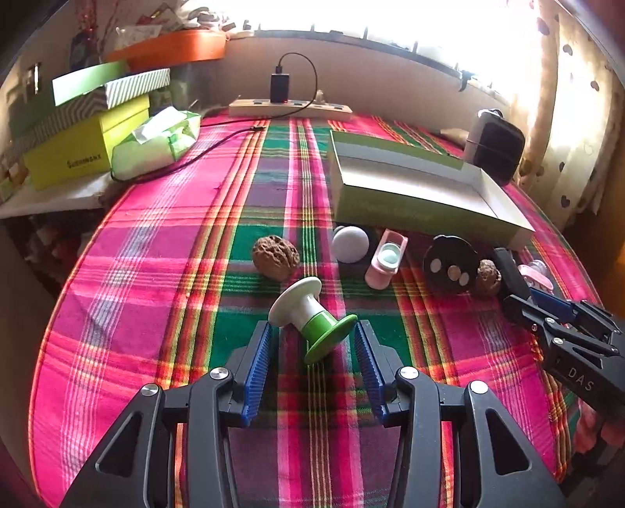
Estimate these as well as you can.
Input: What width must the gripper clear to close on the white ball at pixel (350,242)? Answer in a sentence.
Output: The true width of the white ball at pixel (350,242) is 0.025 m.
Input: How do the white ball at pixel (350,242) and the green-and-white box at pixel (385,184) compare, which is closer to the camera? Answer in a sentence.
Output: In this photo, of the white ball at pixel (350,242) and the green-and-white box at pixel (385,184), the one closer to the camera is the white ball.
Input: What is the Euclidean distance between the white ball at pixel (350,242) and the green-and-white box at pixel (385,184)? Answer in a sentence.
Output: The distance of the white ball at pixel (350,242) from the green-and-white box at pixel (385,184) is about 0.138 m.
